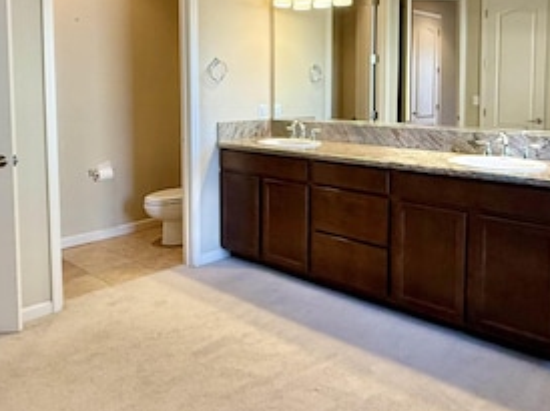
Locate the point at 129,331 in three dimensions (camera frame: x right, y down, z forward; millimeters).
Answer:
(-729, 614, 2952)

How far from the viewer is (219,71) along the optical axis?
12.2ft

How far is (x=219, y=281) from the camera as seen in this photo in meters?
3.60

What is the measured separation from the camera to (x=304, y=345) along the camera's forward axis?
2746 mm

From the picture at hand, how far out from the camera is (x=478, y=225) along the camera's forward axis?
2.54m

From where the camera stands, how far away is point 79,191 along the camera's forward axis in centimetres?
442

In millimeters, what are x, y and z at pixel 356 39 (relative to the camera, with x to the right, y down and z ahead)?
(570, -1163, 3518)

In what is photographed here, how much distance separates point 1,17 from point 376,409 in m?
2.49

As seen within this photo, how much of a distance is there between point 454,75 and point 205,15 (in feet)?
5.67

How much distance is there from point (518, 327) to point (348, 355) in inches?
31.3

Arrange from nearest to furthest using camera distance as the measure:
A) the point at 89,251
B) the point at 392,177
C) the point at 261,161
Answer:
1. the point at 392,177
2. the point at 261,161
3. the point at 89,251

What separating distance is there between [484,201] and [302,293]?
4.33 feet

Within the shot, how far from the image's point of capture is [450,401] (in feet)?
7.38

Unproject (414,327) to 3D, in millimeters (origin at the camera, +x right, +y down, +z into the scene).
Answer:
(743, 613, 2883)

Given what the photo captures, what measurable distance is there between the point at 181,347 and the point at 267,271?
3.56 ft

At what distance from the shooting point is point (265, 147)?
3496 millimetres

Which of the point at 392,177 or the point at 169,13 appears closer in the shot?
the point at 392,177

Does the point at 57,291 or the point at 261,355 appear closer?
the point at 261,355

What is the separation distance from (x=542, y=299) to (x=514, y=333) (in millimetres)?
235

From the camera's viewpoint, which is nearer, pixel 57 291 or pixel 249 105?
pixel 57 291

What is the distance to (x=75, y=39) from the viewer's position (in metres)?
4.17

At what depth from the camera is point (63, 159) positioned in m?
4.27

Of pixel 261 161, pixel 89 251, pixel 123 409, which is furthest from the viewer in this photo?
pixel 89 251
